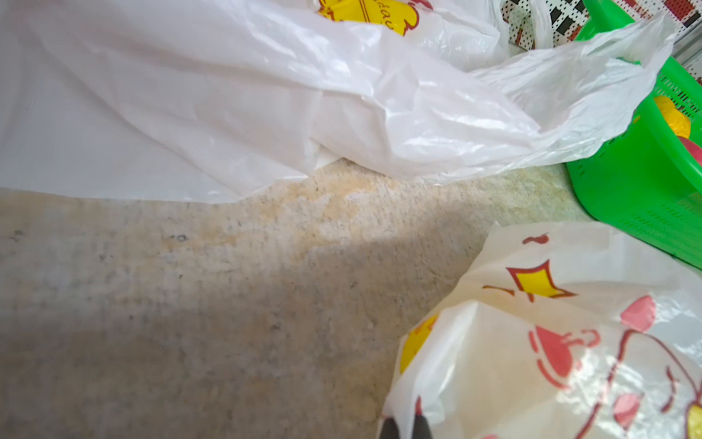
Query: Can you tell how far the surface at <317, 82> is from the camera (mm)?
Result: 112 mm
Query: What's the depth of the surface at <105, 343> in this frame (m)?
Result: 0.12 m
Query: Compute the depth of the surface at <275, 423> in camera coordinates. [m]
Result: 0.13 m
